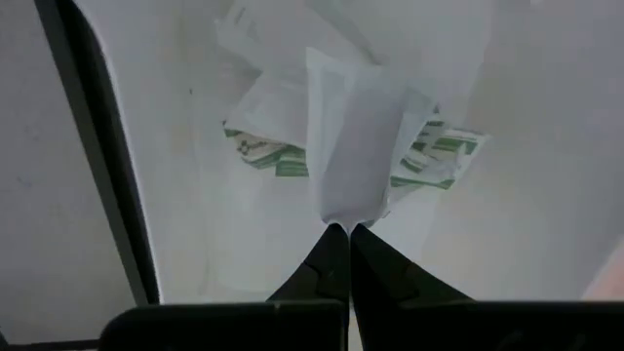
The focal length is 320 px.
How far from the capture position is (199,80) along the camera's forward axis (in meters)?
0.12

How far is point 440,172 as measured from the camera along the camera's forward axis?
156 mm

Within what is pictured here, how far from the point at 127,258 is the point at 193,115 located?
8.6 centimetres

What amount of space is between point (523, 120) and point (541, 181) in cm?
4.3

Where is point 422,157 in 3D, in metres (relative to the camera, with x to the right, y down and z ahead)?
(0.051, -0.010, 0.149)

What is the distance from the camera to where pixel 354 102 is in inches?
4.19

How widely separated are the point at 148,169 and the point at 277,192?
0.184 feet

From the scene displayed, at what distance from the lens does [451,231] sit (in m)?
0.18

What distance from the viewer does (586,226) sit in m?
0.19

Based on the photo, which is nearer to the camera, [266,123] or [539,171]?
[266,123]

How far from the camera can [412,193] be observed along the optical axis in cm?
16.2

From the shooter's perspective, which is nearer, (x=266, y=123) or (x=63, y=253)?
(x=266, y=123)

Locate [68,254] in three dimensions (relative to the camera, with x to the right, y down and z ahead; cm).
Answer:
(-12.5, 3.9, 15.9)

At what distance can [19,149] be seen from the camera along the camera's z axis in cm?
13.0

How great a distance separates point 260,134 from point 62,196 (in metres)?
0.10

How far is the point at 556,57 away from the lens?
0.444 ft

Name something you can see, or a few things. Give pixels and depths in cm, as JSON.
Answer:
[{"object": "white sachet", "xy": [351, 146], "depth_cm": 10.9}]
